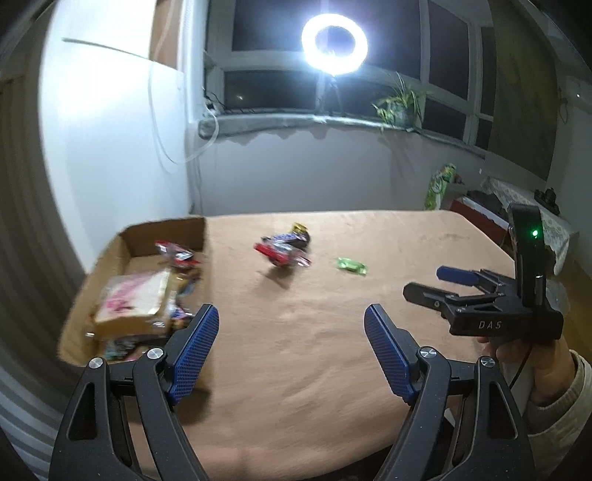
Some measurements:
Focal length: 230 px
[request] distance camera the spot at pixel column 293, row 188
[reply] 88.1 cm.
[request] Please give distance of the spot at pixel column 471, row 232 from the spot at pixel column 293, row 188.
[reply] 65.7 cm.
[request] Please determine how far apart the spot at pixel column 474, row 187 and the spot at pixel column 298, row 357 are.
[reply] 145.3 cm.
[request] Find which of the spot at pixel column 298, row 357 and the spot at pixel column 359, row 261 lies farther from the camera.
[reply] The spot at pixel column 359, row 261.
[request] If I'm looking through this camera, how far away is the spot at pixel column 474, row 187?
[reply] 102.3 cm.
